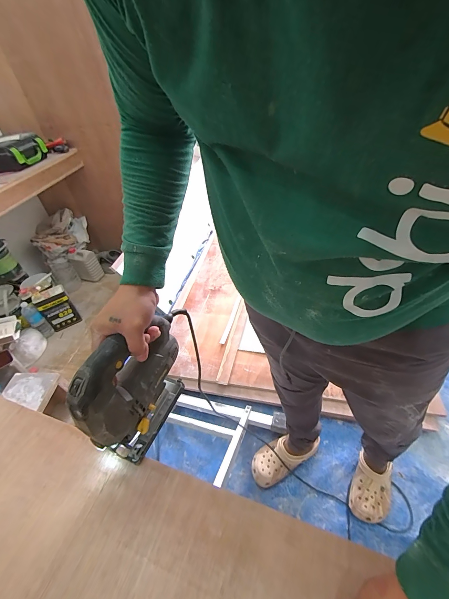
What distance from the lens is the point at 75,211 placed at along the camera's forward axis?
210.2 centimetres

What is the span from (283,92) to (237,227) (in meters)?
0.120

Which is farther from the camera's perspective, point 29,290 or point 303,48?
point 29,290

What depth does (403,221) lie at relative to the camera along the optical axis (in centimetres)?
19.4

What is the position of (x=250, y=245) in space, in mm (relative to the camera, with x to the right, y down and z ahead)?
(26, -54, 275)

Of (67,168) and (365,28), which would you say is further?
(67,168)

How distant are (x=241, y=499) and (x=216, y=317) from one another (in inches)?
46.05

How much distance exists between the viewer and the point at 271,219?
0.240 metres

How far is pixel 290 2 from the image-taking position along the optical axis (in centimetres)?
13.9

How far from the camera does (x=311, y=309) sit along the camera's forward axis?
28.6cm

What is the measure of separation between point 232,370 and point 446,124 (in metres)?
1.213

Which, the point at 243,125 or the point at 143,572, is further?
the point at 143,572

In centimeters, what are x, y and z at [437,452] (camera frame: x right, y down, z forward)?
(79.8, 57.3, 102.3)

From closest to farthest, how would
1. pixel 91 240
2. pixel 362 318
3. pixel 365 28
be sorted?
pixel 365 28, pixel 362 318, pixel 91 240

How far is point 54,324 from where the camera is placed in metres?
1.676

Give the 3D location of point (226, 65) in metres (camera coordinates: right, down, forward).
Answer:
(0.001, -0.153, 0.179)

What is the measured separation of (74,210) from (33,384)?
143.2 cm

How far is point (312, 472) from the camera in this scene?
3.315 feet

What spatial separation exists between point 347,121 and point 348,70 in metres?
0.024

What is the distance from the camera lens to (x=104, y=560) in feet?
1.188

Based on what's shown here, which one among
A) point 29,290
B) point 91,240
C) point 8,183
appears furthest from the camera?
point 91,240

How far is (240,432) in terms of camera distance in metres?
0.993

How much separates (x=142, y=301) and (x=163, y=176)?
0.582 ft
